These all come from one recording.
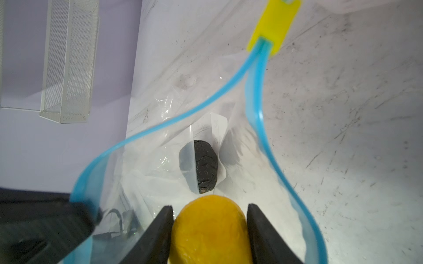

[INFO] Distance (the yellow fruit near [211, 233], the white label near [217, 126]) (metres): 0.180
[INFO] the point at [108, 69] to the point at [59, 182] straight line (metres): 0.416
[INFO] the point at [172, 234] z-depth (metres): 0.081
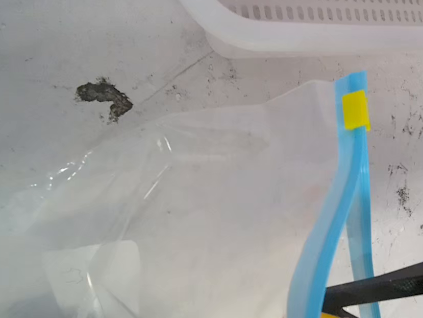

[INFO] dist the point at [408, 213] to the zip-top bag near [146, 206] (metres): 0.228
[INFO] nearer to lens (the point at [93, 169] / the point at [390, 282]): point at [390, 282]
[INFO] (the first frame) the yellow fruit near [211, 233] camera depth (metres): 0.075
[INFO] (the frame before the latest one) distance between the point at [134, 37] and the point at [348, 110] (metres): 0.693
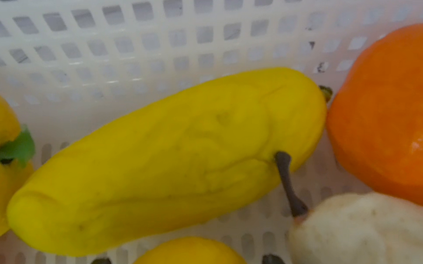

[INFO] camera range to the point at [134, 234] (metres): 0.102
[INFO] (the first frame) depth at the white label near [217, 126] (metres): 0.247
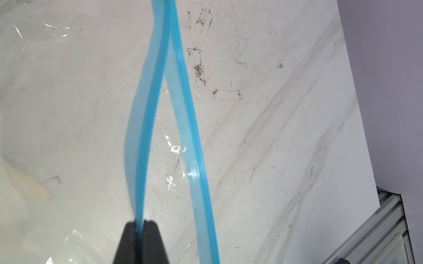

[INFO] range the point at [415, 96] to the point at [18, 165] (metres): 0.660
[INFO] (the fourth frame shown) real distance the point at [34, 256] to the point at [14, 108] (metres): 0.129
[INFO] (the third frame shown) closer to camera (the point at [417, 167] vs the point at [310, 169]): point at [417, 167]
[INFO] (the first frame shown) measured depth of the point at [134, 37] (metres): 0.585
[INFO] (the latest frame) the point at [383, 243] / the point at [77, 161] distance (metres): 0.612
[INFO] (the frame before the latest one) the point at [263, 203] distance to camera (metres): 0.143
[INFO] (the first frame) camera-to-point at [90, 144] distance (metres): 0.568
